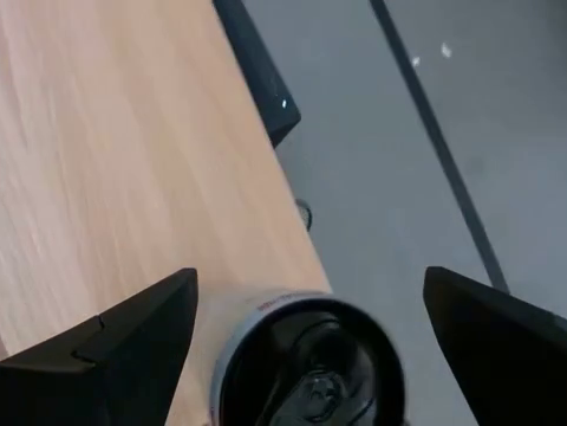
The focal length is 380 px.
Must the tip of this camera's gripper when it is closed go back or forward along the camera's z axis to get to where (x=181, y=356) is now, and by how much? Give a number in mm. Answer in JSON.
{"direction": "back", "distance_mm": 17}

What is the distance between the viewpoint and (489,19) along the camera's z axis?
173.6cm

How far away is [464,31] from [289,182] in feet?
3.573

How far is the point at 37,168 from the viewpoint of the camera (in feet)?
0.763

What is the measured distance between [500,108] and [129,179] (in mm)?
1835

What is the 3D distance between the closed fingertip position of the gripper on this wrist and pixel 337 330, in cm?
1.4

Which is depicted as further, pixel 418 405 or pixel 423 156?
pixel 423 156

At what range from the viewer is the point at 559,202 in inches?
67.49

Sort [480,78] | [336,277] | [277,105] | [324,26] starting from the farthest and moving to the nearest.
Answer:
[480,78] → [324,26] → [336,277] → [277,105]

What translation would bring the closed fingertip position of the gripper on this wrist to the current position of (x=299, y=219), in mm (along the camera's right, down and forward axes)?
(2, -15, 168)

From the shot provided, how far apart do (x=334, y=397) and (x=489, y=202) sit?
1716 millimetres

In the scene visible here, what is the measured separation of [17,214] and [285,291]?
174 mm

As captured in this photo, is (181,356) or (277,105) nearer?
(181,356)

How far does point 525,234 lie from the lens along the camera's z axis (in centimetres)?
162.9

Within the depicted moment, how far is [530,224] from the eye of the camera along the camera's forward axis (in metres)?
1.648

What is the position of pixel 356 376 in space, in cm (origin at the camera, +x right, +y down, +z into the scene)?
(2.0, 4.6, 10.7)

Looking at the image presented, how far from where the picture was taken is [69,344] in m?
0.062

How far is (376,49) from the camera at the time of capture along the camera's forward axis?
152.9 centimetres

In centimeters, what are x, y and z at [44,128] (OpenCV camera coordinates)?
(-14.9, -5.3, 23.7)

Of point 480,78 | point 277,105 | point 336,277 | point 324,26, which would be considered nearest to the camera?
point 277,105

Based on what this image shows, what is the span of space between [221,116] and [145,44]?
0.070m

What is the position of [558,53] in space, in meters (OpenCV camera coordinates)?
(1.321, -0.764, 1.846)

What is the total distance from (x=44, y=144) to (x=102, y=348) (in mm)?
220

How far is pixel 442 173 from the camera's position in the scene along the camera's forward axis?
5.070ft

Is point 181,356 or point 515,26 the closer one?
point 181,356

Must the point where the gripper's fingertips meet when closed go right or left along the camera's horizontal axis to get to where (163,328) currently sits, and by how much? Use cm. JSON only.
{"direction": "left", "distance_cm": 3.5}

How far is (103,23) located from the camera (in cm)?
25.5
